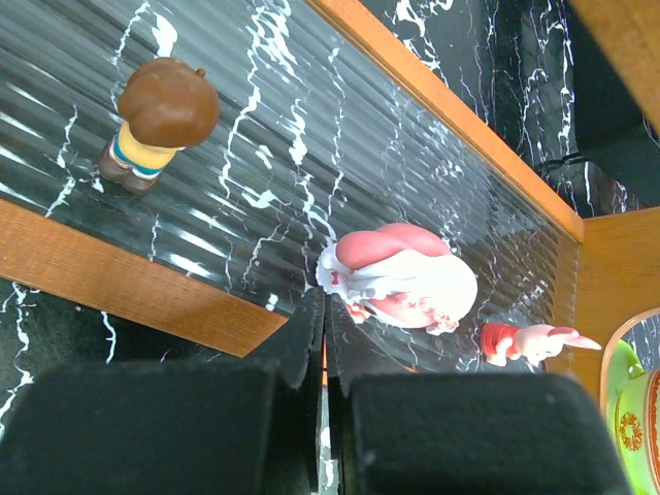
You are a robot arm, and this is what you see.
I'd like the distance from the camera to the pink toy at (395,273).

5.3 inches.

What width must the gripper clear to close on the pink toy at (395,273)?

1.5 inches.

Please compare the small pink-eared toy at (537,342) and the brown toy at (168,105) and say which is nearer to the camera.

The brown toy.

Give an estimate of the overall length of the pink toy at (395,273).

2.4 inches.

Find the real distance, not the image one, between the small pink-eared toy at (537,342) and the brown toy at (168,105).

7.9 inches.

